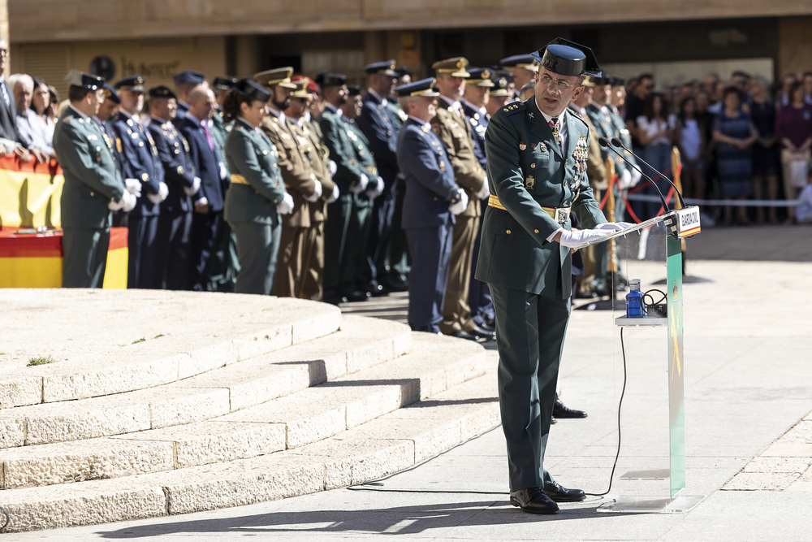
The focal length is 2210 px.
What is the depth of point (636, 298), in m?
8.573
